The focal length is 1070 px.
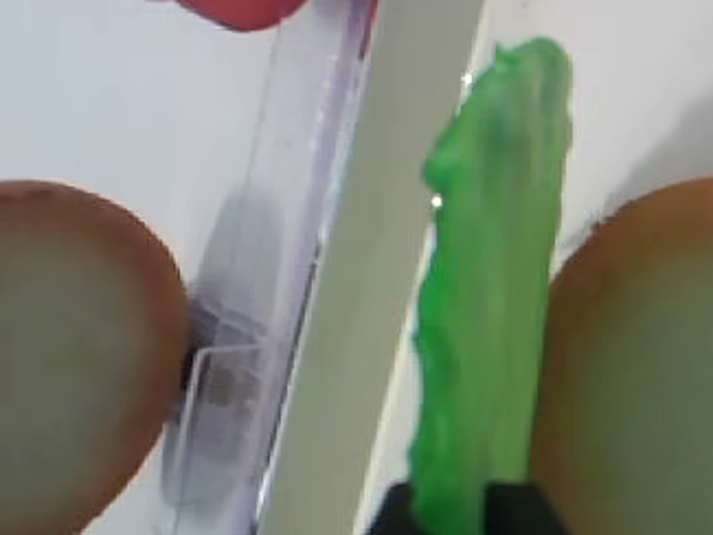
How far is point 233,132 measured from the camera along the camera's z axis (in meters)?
0.288

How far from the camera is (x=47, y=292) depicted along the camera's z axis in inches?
9.86

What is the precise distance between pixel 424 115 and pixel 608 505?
9.3 cm

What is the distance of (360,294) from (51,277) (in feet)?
0.230

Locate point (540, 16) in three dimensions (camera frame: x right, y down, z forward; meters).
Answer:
(0.038, -0.052, 0.223)

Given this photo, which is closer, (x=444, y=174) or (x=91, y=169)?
(x=444, y=174)

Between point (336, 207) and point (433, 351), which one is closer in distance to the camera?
point (433, 351)

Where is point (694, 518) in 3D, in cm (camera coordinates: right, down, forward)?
(5.8, 4.3, 17.8)

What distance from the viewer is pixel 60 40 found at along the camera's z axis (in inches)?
13.32

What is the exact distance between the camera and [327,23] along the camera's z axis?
259 millimetres

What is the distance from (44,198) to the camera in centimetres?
24.6

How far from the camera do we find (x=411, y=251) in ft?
0.793

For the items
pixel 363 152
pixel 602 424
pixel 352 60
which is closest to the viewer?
pixel 602 424

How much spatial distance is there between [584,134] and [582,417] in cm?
6.0

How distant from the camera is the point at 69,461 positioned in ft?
0.872

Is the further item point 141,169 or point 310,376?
point 141,169

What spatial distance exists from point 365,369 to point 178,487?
0.196 feet

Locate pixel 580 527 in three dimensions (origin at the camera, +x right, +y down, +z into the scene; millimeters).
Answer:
(41, 48, 192)

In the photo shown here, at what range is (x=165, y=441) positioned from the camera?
0.997 feet

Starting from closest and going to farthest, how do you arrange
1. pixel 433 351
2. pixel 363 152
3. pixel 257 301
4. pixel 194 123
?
pixel 433 351, pixel 363 152, pixel 257 301, pixel 194 123

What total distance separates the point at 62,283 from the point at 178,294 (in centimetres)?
3.3

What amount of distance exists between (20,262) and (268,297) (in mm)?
59

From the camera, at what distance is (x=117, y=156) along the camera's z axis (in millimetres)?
320
